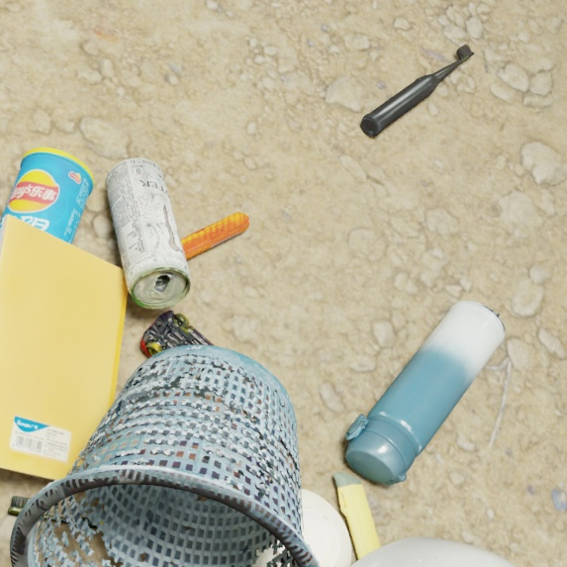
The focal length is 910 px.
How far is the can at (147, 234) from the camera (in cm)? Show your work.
Edge pixels: (129, 159), (165, 309)
Real size parallel to the image plane ≈ 14.4 cm
Size in the image = √((165 − 129)² + (309 − 159)²) = 154 px
Distance = focal length × real size ÷ size in the image = 910 × 14.4 ÷ 154 = 85.1 cm
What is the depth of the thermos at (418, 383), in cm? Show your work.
Edge pixels: (484, 305), (361, 477)
Real size parallel to the image plane ≈ 20.9 cm
Size in the image = √((484 − 361)² + (477 − 305)²) = 211 px
Distance = focal length × real size ÷ size in the image = 910 × 20.9 ÷ 211 = 90.1 cm
